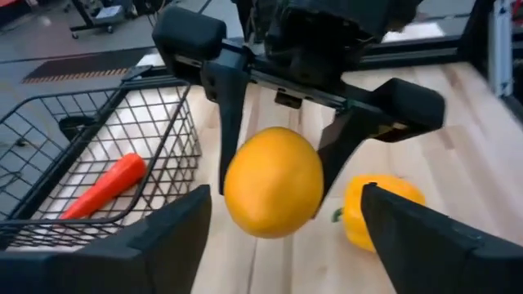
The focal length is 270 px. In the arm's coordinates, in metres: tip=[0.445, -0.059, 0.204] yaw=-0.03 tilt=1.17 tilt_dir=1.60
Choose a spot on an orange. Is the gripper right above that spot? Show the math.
Orange: pixel (273, 189)
Going straight down, the gripper lands at: (293, 235)
Error right in the image ≈ -0.006 m
Error up in the image ≈ 0.014 m
Image right, in the arm's axes = (cos(yaw), sin(yaw)) = (cos(-0.03), sin(-0.03)) = (1.000, -0.030)
Image up, in the arm's axes = (-sin(yaw), cos(yaw)) = (0.030, 1.000)
Move = error right × image right + error up × image up = -0.006 × (1.000, -0.030) + 0.014 × (0.030, 1.000) = (-0.006, 0.014) m
Target = tip + move = (0.445, -0.059) + (-0.006, 0.014) = (0.439, -0.045) m
Distance to move = √((-0.006)² + 0.014²) = 0.015 m
Lined up (within 0.02 m)? 0.015 < 0.02, so yes
